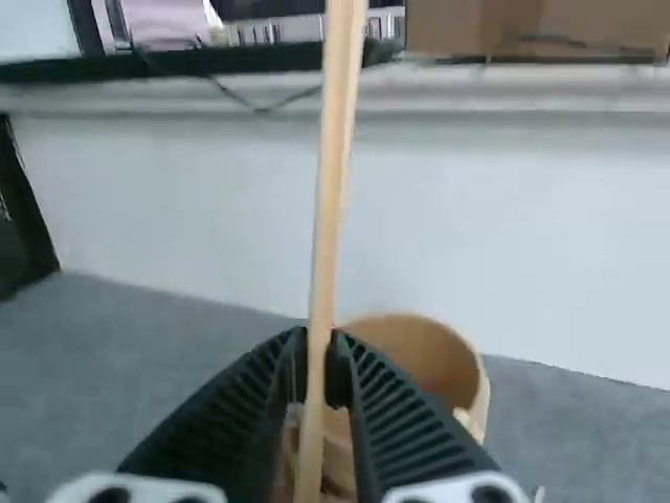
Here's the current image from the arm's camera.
- depth of pixel 536,267
Measure in millimeters. Format: JSON
- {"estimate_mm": 394}
- Not the pixel distance, the real one: how far is pixel 555,150 from pixel 536,267 (millimeters)? Format: JSON
- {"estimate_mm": 99}
- Can you estimate how far pixel 151,243 is from pixel 538,310 (millimeters)? Format: JSON
- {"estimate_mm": 438}
- Distance from pixel 66,261 to pixel 404,405 (millimeters)? Format: JSON
- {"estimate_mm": 691}
- Pixel 538,310 — depth (millimeters)? Format: JSON
- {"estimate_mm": 411}
- Depth check: which is nearer the camera, pixel 66,261 or pixel 151,243? Format: JSON
- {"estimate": "pixel 151,243"}
- Pixel 555,150 or pixel 434,250: which one is nearer the camera? Format: JSON
- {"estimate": "pixel 555,150"}
- How far is pixel 404,405 from where the picture was taken (millimeters)? Format: JSON
- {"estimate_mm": 96}
